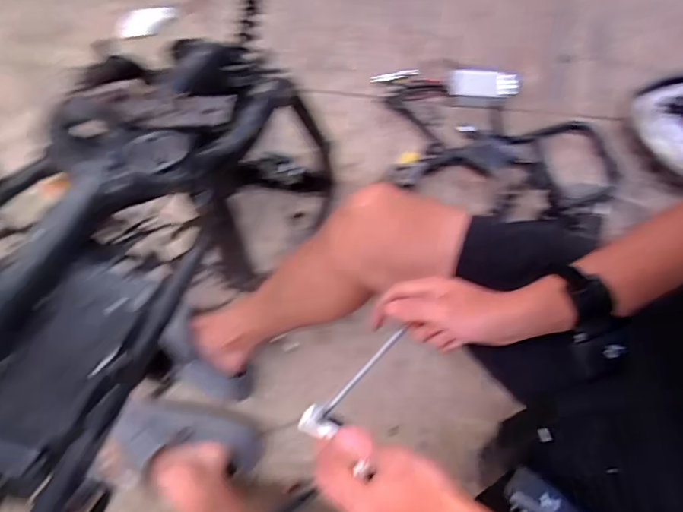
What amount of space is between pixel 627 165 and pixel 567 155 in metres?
0.11

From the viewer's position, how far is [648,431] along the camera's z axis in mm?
432

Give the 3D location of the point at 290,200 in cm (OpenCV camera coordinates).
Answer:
(-9.9, -10.8, 96.2)

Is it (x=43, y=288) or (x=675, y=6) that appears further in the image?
(x=675, y=6)

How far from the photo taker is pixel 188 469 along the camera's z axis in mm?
693

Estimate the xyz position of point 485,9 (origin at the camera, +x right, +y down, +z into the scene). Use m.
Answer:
(0.341, -0.584, 1.160)

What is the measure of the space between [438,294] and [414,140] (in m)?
0.63

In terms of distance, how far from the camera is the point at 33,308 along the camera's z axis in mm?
337

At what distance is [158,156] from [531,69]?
0.92 m

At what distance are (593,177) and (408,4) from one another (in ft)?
2.02

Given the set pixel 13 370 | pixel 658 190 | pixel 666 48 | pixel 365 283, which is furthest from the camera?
pixel 666 48

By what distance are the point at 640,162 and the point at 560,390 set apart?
670 mm

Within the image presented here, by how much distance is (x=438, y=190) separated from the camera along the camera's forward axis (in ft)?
3.12

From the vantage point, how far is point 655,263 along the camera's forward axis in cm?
43.7

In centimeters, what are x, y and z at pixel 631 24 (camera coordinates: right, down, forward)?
(64.9, -51.8, 109.7)

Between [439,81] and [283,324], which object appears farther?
[439,81]

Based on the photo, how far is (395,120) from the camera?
3.347 feet

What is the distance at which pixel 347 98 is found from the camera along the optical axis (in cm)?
106.8

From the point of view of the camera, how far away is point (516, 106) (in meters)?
1.02

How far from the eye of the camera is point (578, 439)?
450 millimetres

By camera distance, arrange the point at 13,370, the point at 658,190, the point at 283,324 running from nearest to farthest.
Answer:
the point at 13,370, the point at 283,324, the point at 658,190

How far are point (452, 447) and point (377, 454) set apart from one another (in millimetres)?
440

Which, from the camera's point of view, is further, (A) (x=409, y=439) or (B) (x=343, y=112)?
(B) (x=343, y=112)
